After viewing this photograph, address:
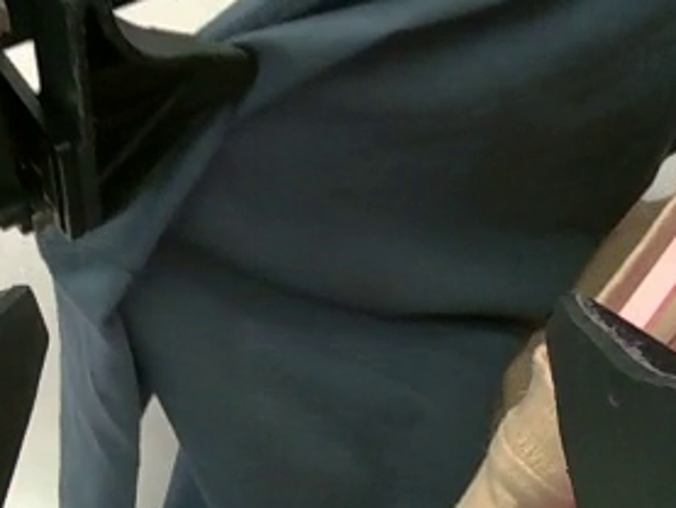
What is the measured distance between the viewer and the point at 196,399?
1.359 feet

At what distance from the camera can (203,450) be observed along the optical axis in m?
0.431

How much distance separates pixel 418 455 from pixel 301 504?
74mm

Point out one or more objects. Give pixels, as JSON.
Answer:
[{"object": "t-shirt", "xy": [455, 147]}]

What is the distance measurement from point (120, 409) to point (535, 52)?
217 mm

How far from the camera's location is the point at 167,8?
86.8 centimetres

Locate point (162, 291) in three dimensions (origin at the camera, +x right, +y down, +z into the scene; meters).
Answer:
(-0.069, 0.015, 0.378)

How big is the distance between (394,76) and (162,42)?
0.344 feet

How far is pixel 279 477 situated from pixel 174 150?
0.205m

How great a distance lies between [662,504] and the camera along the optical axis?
0.344 ft

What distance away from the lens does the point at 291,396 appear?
446 millimetres

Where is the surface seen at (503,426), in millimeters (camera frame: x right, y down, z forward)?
(38, 39, 220)

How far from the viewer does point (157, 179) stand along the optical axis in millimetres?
314

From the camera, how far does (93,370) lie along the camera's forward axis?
375 mm

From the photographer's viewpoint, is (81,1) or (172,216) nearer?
(81,1)

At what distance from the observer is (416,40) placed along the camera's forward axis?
1.108ft
